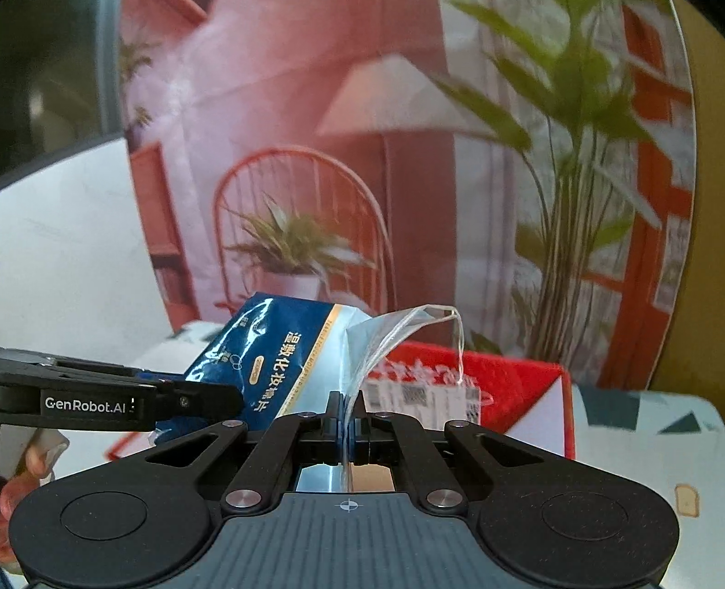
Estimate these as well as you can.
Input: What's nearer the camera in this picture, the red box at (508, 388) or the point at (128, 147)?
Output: the red box at (508, 388)
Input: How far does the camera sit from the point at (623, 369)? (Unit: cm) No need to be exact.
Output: 46 cm
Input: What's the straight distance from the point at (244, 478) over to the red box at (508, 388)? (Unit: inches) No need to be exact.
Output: 11 in
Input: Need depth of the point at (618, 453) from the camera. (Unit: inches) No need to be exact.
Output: 11 in
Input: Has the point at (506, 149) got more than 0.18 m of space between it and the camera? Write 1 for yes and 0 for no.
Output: 1
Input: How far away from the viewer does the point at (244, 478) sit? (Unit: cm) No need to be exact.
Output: 6 cm
